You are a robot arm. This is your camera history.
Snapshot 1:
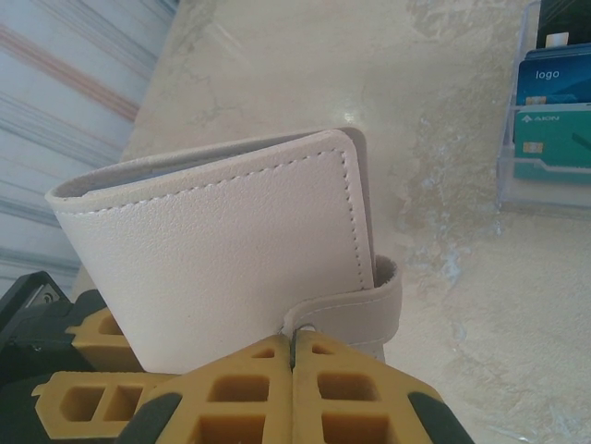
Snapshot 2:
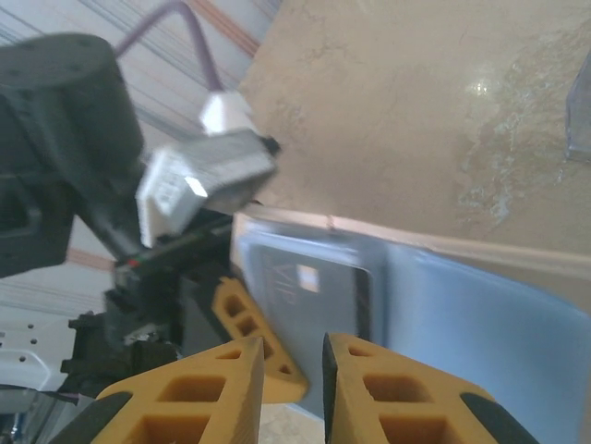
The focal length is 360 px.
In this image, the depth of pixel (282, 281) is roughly 16cm.
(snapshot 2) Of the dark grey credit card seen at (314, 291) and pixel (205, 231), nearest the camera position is the dark grey credit card seen at (314, 291).
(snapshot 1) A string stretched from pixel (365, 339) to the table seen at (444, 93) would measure 28cm.
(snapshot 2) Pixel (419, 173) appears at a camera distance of 34cm.
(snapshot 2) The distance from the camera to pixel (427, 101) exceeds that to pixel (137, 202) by 15cm.
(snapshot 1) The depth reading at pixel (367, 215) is 8cm.
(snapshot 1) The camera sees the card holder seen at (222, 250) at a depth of 8cm.
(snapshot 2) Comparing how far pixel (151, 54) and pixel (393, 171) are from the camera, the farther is pixel (151, 54).
